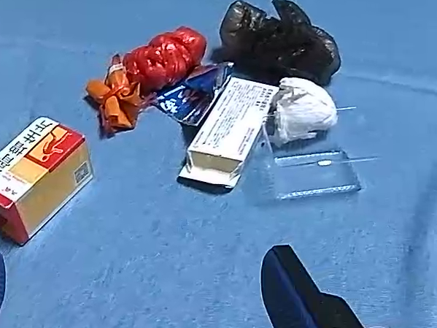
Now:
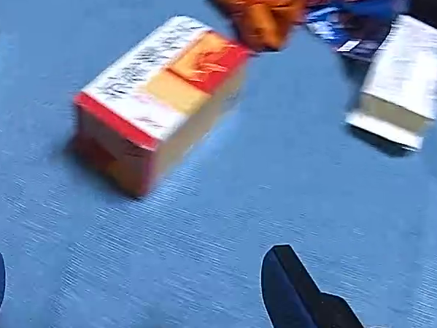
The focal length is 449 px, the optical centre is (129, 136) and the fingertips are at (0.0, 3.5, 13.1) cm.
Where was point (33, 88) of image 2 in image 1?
out of view
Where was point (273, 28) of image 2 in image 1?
[121, 113]
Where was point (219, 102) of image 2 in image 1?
[69, 174]
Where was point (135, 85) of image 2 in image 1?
[4, 169]
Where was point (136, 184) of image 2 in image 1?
[19, 236]
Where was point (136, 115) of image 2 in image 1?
[2, 188]
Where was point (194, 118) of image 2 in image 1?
[42, 187]
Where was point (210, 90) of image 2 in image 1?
[50, 166]
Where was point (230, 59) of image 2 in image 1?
[66, 143]
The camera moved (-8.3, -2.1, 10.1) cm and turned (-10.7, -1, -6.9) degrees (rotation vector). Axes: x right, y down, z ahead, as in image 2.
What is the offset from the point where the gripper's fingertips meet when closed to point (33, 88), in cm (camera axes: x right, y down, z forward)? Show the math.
In image 1: out of view, so can't triangulate
Depth ≈ 27.4 cm
Right of the camera ≈ -6.0 cm
Down from the camera ≈ -3.0 cm
From the fingertips = (right, down, depth) − fingertips = (-6.0, -3.0, 27.4) − (0.0, 3.5, 13.1) = (-6.0, -6.5, 14.3) cm
Between the fingers? no
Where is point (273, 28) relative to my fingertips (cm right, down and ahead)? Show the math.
In image 1: (121, 113)
Lens distortion: significant, but it mostly cancels in the depth
Corrected for the turn = (121, 113) rotated by (10.7, 1, 6.9) degrees = (137, 27)
Shift in x = 137 − 273 = -136 px
Pixels from centre = 137 − 129 = 8 px
Depth = (focal length × move right − pixels from centre × move ahead) / shift = (449 × (-8.3) − 8 × 10.1) / (-136) = (-3726.7 − 80.8) / (-136) = -3807.5 / (-136) = 28.0 cm
Right of the camera ≈ 9.5 cm
Down from the camera ≈ -7.2 cm
From the fingertips = (right, down, depth) − fingertips = (9.5, -7.2, 28.0) − (0.0, 3.5, 13.1) = (9.5, -10.7, 14.9) cm
Between the fingers? no
